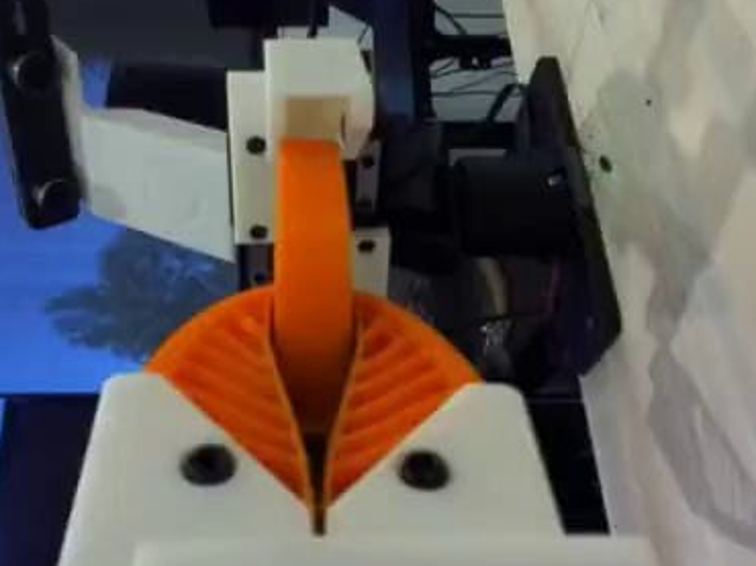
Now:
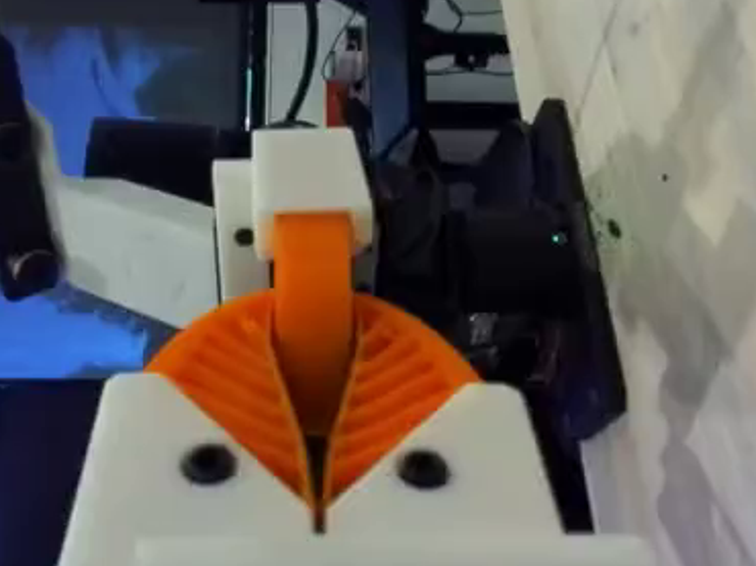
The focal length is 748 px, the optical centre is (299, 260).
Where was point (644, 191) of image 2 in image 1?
[631, 121]
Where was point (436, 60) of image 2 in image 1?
[440, 63]
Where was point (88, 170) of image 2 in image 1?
[110, 102]
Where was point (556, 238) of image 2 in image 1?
[552, 180]
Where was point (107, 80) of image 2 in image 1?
hidden
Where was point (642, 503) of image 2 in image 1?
[636, 420]
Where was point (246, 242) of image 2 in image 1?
[258, 150]
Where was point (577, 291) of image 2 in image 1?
[572, 229]
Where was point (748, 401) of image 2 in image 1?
[729, 292]
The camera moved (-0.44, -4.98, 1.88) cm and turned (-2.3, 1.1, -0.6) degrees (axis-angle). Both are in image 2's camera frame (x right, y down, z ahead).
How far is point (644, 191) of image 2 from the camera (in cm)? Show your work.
Same point in image 1: (631, 121)
Lens distortion: small
Without the rotation = (631, 121) rotated by (2.3, -1.1, 0.6) degrees = (618, 94)
Shift in y = 94 - 191 = -97 px
Pixels from centre = 94 - 260 = -166 px
Depth = (focal length * move down - pixels from centre * move ahead) / shift = (748 * (-4.98) - (-166) * 1.88) / (-97) = (-3725.04 - (-312.08)) / (-97) = -3412.96 / (-97) = 35.2 cm
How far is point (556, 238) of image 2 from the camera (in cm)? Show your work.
Same point in image 1: (552, 180)
Lens distortion: small
Without the rotation = (552, 180) rotated by (2.3, -1.1, 0.6) degrees = (538, 153)
Shift in y = 153 - 238 = -85 px
Pixels from centre = 153 - 260 = -107 px
Depth = (focal length * move down - pixels from centre * move ahead) / shift = (748 * (-4.98) - (-107) * 1.88) / (-85) = (-3725.04 - (-201.16)) / (-85) = -3523.88 / (-85) = 41.5 cm
